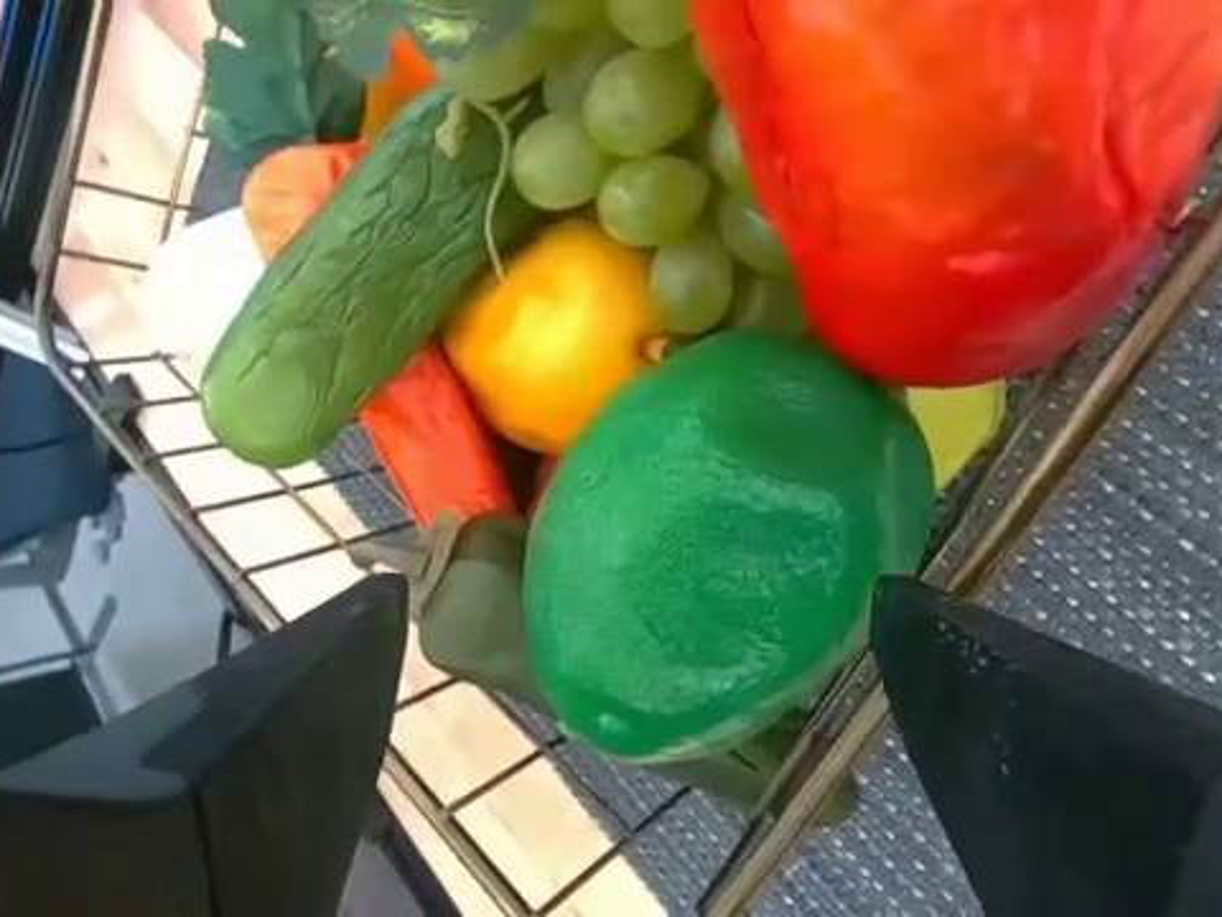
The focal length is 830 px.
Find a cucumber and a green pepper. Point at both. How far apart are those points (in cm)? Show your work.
Cucumber: pixel (362, 291), depth ≈ 16.7 cm
Green pepper: pixel (719, 551), depth ≈ 12.6 cm
Gap in the image plane ≈ 8.0 cm
Depth gap = 16.7 - 12.6 = 4.1 cm
Straight-line distance = √(gap in the image plane² + depth gap²) = √(8.0² + 4.1²) = 9.0 cm
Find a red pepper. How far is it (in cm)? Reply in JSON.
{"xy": [961, 154], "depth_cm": 9.1}
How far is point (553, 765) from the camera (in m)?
0.318
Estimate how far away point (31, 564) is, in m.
1.424
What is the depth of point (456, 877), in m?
0.355
